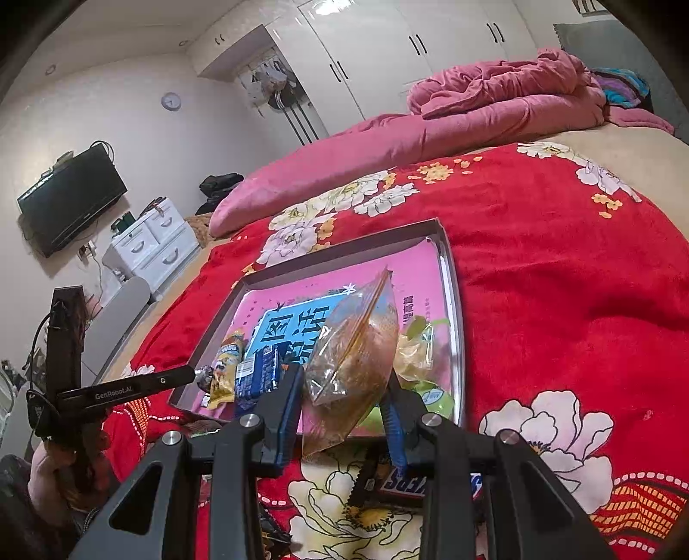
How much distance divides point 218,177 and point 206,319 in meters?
2.187

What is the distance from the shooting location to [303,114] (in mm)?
2653

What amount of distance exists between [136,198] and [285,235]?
6.111 feet

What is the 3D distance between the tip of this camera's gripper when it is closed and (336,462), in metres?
0.082

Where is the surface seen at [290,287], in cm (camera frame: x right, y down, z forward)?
(-7.2, -2.0, 36.2)

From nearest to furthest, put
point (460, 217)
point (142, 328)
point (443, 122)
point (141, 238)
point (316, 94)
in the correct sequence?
point (460, 217)
point (443, 122)
point (142, 328)
point (141, 238)
point (316, 94)

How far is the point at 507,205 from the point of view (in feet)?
0.829

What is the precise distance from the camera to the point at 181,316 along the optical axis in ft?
1.589

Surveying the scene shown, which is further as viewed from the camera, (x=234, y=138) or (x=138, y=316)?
(x=234, y=138)

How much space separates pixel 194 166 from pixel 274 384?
2.561 metres

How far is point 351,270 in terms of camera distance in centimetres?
32.1

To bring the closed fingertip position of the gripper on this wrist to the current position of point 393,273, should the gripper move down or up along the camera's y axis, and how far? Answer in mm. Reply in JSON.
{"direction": "up", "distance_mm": 66}

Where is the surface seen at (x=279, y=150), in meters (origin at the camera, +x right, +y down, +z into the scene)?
(-0.831, -2.022, 3.047)

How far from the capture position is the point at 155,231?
132.0 centimetres

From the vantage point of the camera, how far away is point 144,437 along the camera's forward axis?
264mm

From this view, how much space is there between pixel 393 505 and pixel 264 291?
1.089ft

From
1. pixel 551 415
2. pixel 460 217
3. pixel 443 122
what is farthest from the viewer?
pixel 443 122

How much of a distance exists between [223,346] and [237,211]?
628 mm

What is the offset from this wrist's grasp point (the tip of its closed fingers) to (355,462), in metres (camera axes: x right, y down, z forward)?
(0.009, 0.071, 0.025)

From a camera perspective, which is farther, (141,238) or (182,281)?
(141,238)

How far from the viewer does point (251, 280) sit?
1.296 feet

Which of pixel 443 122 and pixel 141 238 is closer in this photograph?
pixel 443 122

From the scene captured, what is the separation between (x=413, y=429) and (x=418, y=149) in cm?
63.1

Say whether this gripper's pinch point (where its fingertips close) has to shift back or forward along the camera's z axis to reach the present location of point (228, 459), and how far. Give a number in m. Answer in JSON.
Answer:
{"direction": "back", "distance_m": 0.070}

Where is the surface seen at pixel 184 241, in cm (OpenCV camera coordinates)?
(-104.0, -40.0, 150.5)

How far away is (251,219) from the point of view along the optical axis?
0.753 metres

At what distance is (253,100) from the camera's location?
251.5 centimetres
